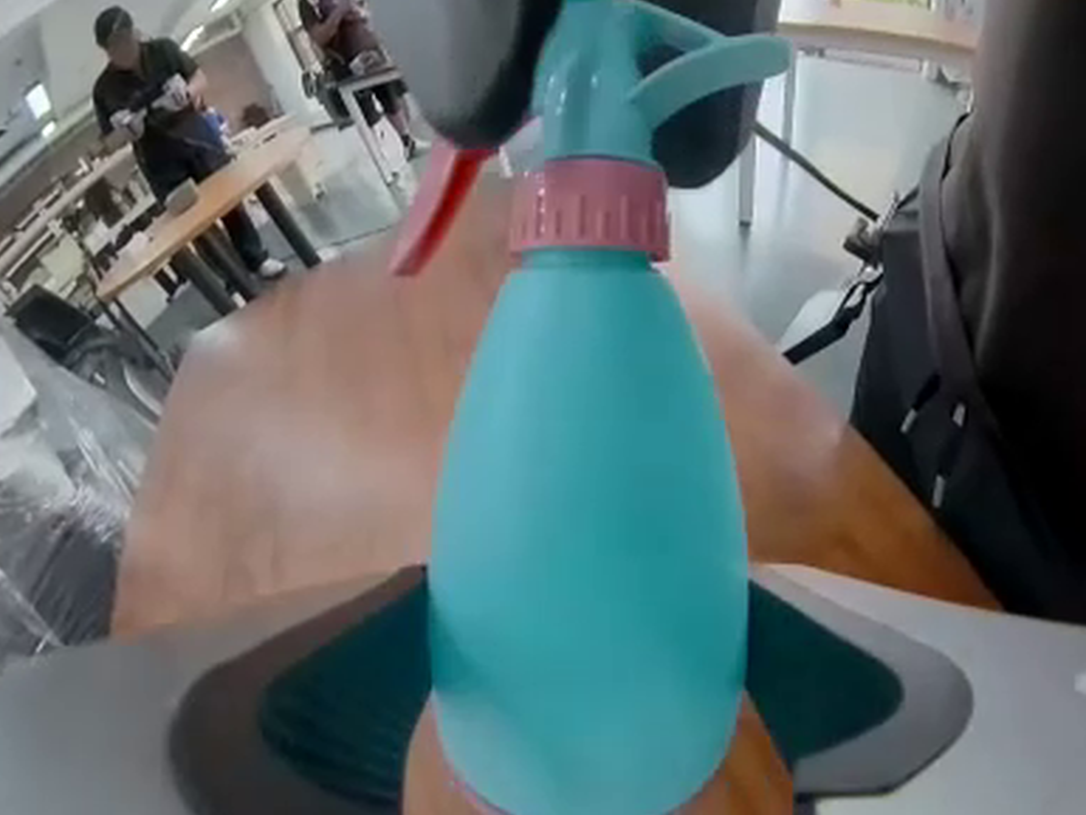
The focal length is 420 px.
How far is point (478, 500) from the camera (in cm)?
8.5
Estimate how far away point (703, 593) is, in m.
0.08
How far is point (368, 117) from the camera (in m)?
2.39
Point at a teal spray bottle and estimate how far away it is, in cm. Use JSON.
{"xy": [590, 503], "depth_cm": 8.0}
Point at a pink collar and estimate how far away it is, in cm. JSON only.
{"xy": [590, 210], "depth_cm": 8.5}
